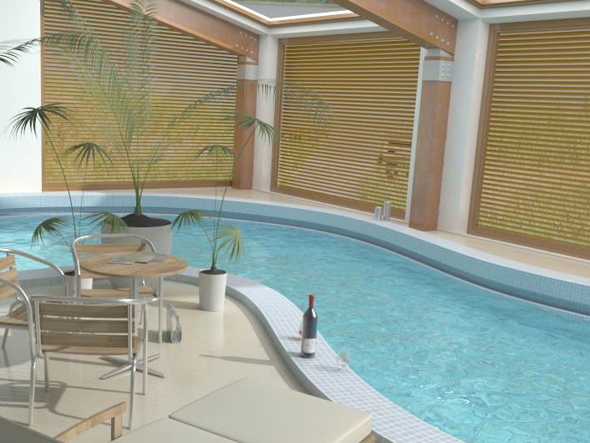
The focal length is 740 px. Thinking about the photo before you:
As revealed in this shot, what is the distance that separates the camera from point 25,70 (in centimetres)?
1243

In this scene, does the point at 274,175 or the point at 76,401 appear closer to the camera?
the point at 76,401

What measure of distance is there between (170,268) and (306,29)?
32.2ft

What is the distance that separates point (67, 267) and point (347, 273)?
356 cm

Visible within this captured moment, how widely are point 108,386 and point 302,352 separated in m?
1.34

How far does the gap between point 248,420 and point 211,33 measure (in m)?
11.9

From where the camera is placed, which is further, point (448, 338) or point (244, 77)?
point (244, 77)

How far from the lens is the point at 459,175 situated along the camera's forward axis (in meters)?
11.0

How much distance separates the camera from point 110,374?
4655 mm

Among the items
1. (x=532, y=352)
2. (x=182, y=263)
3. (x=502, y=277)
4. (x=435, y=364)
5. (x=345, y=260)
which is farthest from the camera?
(x=345, y=260)

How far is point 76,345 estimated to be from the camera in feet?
13.0

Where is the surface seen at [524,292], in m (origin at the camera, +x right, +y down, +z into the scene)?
(2.59, 0.81, 8.54)

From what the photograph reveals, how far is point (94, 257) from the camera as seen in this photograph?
15.8 feet

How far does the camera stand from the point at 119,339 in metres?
3.97

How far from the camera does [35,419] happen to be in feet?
13.0

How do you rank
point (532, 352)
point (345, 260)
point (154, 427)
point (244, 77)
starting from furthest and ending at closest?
point (244, 77) > point (345, 260) > point (532, 352) > point (154, 427)

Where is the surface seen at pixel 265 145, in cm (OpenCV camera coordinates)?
(-60, -153, 1492)

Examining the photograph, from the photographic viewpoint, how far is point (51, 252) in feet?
30.7

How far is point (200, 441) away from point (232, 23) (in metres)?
12.4

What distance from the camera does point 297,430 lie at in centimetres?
307

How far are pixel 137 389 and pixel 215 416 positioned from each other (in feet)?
4.86

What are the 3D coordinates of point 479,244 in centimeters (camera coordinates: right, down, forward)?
(253, 32, 1039)

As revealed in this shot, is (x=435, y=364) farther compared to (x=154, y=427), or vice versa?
(x=435, y=364)
